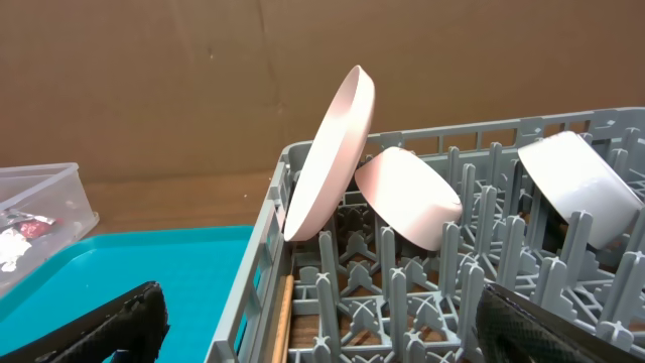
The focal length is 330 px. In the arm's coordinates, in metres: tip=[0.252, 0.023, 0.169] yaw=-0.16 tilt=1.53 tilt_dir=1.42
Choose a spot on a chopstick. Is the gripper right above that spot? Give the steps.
Chopstick: pixel (283, 318)
Spot straight below the gripper: below the image
Gap right in the image ≈ -0.051 m
Gap up in the image ≈ 0.128 m
Image right, in the arm's axes = (cos(yaw), sin(yaw)) = (cos(-0.16), sin(-0.16)) = (0.987, -0.159)
Image up, in the arm's axes = (-sin(yaw), cos(yaw)) = (0.159, 0.987)
Move = gap right × image right + gap up × image up = -0.051 × (0.987, -0.159) + 0.128 × (0.159, 0.987) = (-0.030, 0.134) m
Goal = tip + move = (0.252, 0.023) + (-0.030, 0.134) = (0.222, 0.157) m
Length of the move = √((-0.030)² + 0.134²) = 0.137 m
Lined up (within 0.02 m)? 0.137 ≥ 0.02, so no
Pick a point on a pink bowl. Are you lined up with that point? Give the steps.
Pink bowl: pixel (408, 197)
Spot straight below the gripper: below the image
Gap right in the image ≈ 0.070 m
Gap up in the image ≈ 0.194 m
Image right, in the arm's axes = (cos(yaw), sin(yaw)) = (cos(-0.16), sin(-0.16)) = (0.987, -0.159)
Image up, in the arm's axes = (-sin(yaw), cos(yaw)) = (0.159, 0.987)
Move = gap right × image right + gap up × image up = 0.070 × (0.987, -0.159) + 0.194 × (0.159, 0.987) = (0.100, 0.180) m
Goal = tip + move = (0.252, 0.023) + (0.100, 0.180) = (0.352, 0.203) m
Length of the move = √(0.100² + 0.180²) = 0.206 m
Lined up (within 0.02 m)? 0.206 ≥ 0.02, so no
